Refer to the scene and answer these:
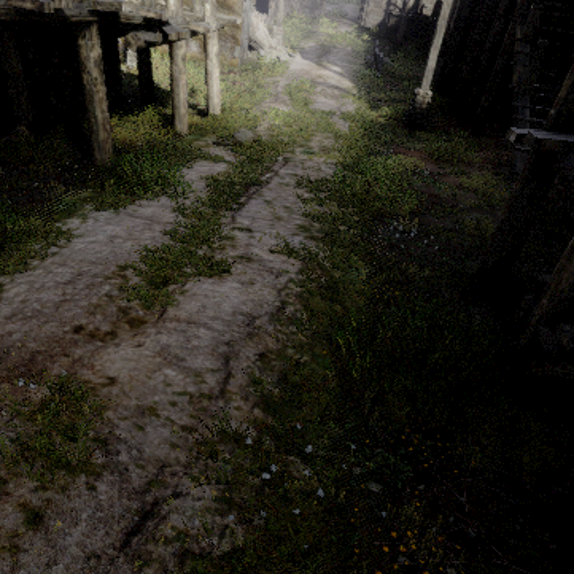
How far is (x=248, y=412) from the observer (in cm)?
438

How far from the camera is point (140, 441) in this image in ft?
12.9

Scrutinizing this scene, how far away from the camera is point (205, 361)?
4897mm

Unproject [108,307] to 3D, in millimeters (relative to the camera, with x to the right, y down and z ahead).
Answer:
(-1926, 241, 5502)

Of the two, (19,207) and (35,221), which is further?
(19,207)

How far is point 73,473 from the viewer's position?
3551 mm

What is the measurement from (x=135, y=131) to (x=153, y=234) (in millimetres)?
7241

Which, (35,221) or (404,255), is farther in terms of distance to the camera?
(404,255)

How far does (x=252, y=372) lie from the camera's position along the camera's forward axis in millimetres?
4691

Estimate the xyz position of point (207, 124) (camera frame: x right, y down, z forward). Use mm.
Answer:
(-2180, -4366, 14395)

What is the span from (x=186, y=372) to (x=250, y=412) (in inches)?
34.3

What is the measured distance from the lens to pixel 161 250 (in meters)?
6.97

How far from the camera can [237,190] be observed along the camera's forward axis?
10.1m

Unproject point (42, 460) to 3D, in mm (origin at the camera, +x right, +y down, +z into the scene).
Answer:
(-1746, 1241, 3528)

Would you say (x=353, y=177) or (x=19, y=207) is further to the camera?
(x=353, y=177)

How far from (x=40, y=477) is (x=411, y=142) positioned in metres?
15.9

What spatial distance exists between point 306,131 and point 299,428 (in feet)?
40.6

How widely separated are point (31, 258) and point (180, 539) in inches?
173

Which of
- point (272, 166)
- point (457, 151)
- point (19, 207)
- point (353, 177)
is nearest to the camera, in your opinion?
point (19, 207)

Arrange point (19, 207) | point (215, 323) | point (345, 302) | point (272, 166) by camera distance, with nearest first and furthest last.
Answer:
point (215, 323) < point (345, 302) < point (19, 207) < point (272, 166)

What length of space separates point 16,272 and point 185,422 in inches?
121

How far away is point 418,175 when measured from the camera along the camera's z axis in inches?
537

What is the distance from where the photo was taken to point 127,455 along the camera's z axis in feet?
12.4
